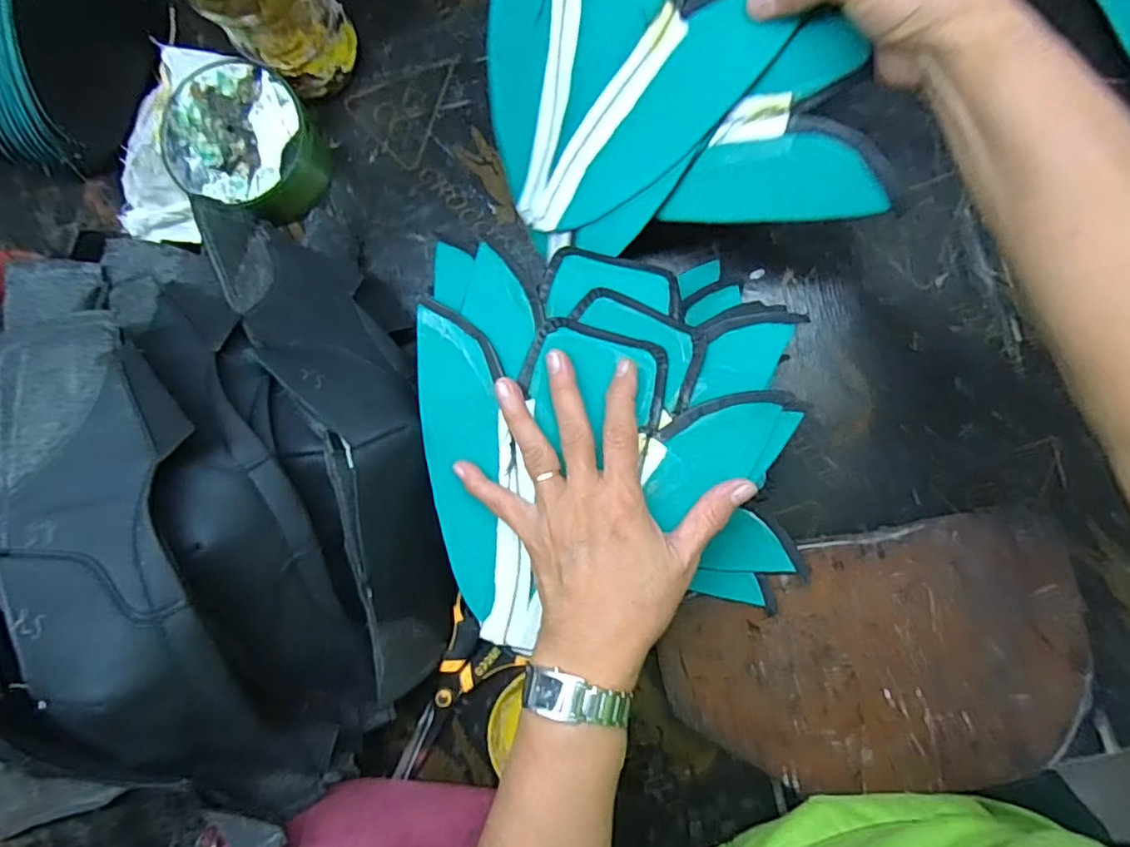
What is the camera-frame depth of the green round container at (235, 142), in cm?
46.2
